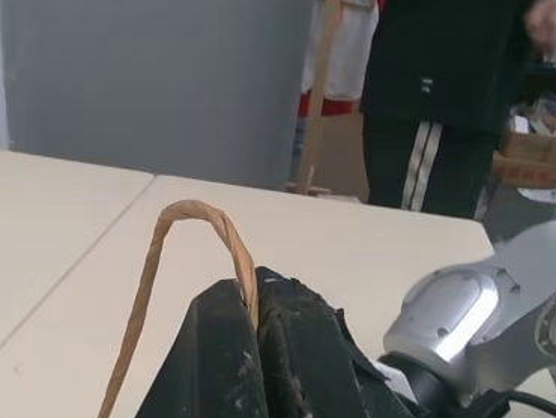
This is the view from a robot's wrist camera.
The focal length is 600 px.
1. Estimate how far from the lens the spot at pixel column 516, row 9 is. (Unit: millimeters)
Around 1019 mm
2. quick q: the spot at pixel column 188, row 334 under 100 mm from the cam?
Yes
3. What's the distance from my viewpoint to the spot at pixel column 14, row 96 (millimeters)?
Around 935 mm
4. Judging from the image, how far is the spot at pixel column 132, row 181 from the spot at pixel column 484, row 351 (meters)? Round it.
Around 0.49 m
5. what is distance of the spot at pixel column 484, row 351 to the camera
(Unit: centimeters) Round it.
Around 28 cm
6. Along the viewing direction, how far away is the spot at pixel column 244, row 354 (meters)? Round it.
Around 0.07 m
